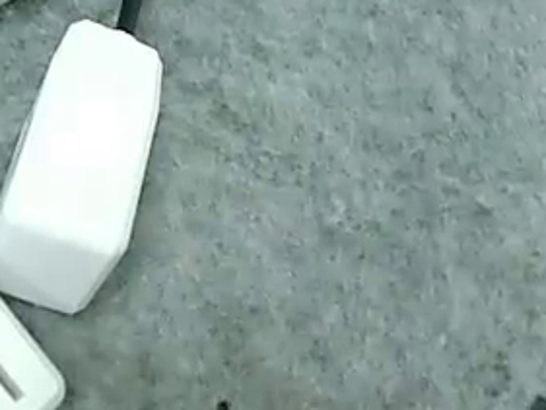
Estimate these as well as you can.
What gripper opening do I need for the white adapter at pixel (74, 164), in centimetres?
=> 2.2 cm.
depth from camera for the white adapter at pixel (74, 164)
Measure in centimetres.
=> 15.1 cm.
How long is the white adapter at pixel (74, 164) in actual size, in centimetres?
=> 5.5 cm.
